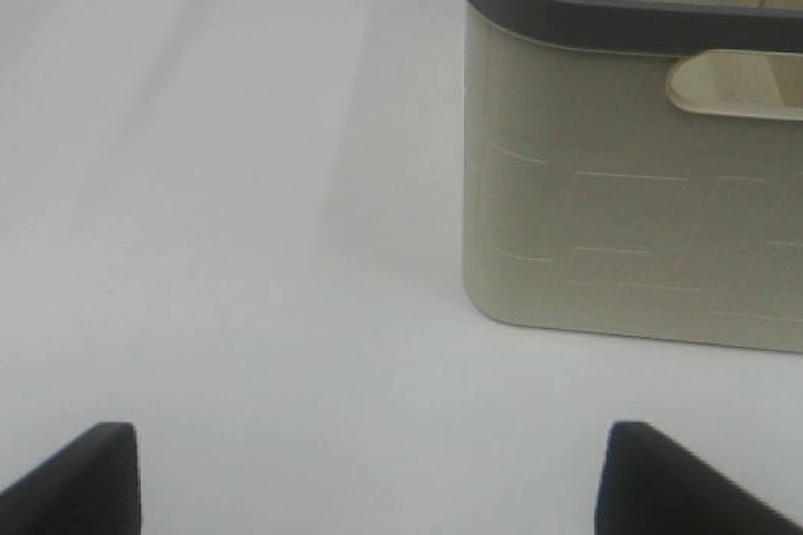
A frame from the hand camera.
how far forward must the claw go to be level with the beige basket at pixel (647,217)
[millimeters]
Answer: 225 millimetres
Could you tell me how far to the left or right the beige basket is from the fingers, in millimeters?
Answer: right 127 millimetres
